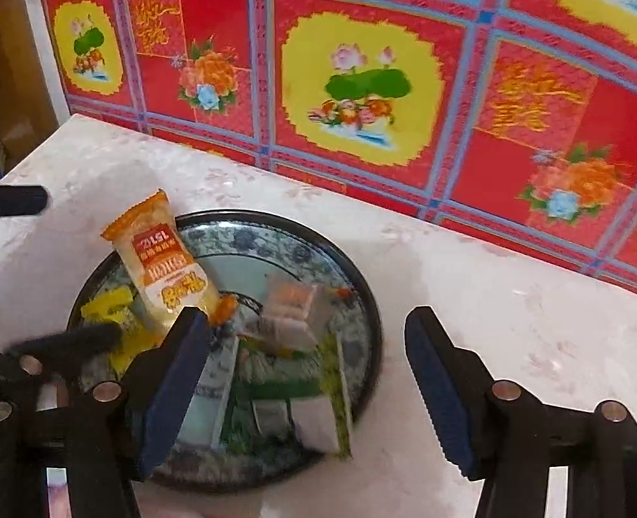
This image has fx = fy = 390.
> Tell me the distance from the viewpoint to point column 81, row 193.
approx. 28.6 cm
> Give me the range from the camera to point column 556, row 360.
approx. 21.0 cm
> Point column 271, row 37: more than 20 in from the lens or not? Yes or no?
no
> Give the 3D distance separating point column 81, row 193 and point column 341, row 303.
approx. 23.5 cm
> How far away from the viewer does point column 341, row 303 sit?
approx. 22.6 cm
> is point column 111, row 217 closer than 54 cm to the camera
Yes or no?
yes
